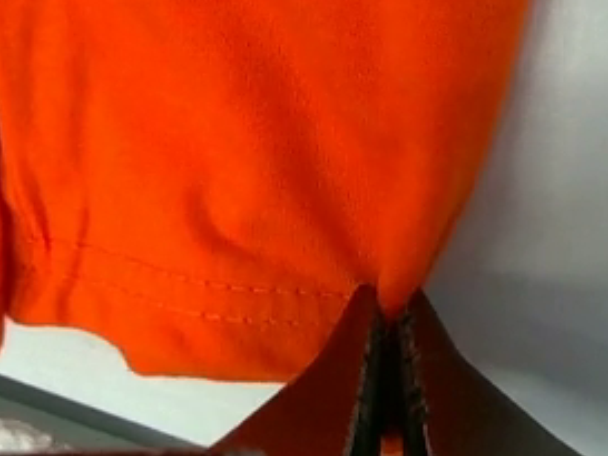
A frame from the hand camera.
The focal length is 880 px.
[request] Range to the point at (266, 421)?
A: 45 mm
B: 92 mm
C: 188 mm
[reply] B
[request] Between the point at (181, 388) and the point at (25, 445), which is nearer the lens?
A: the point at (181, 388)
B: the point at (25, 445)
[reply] A
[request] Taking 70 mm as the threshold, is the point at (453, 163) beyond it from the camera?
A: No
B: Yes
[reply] B
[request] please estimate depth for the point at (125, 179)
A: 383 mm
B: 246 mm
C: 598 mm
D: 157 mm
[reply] D
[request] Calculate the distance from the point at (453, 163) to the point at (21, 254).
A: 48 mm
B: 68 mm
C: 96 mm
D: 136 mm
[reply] C
